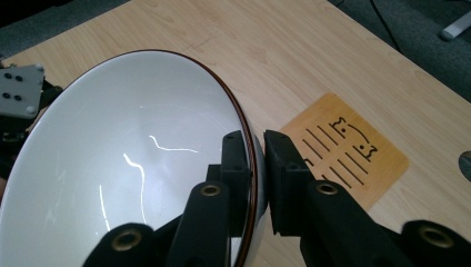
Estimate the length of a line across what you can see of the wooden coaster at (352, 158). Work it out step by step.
Physical span ≈ 13.8 cm
Opposite edges: (301, 114), (385, 189)
Span in pixels = √((385 - 301)² + (189 - 114)²) = 113 px
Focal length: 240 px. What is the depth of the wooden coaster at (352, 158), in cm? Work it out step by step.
Depth = focal length × physical span / span in pixels = 240 × 13.8 / 113 = 29.3 cm
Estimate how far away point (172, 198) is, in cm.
17.1
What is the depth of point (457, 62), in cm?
127.1
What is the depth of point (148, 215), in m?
0.171
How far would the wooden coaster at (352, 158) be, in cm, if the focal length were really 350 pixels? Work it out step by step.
Depth = focal length × physical span / span in pixels = 350 × 13.8 / 113 = 42.7 cm
